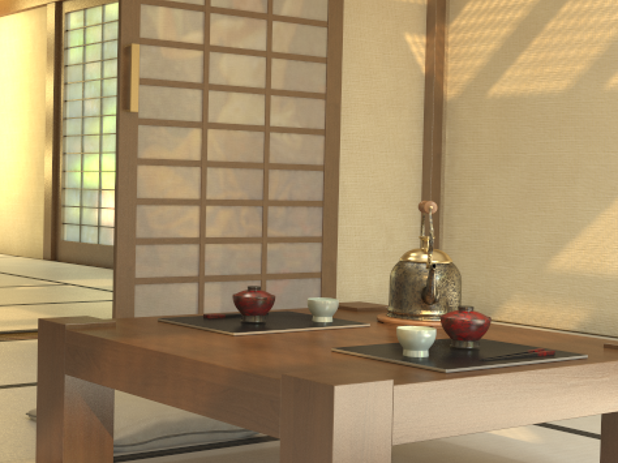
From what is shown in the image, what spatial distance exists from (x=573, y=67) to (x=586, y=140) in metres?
0.37

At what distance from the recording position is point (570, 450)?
308cm

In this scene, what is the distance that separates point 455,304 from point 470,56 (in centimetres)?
377

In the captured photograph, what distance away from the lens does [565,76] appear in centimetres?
591

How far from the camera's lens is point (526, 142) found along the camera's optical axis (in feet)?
20.0

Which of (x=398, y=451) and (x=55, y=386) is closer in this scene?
(x=55, y=386)

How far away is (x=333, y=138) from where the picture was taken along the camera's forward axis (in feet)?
19.4

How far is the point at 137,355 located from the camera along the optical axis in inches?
89.4

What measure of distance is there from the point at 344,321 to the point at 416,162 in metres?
3.78

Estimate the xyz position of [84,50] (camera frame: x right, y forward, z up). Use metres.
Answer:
(-1.87, 9.49, 1.51)

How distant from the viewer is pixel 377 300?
6.31 metres

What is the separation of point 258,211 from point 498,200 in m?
1.37

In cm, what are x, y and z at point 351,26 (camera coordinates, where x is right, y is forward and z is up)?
(22, 611, 107)

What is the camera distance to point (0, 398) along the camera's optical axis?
136 inches

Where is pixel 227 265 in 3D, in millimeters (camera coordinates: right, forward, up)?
(-390, 5515, -162)

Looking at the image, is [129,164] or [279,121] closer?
[129,164]

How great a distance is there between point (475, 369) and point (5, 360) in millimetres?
2514

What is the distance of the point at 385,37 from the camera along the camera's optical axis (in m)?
6.27

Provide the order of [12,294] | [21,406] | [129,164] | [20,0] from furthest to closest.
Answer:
[20,0]
[12,294]
[129,164]
[21,406]

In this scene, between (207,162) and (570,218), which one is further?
(570,218)

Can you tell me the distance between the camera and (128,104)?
16.7 feet

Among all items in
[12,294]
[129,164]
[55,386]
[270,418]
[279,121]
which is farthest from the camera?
[12,294]

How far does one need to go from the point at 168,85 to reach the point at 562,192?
206 centimetres
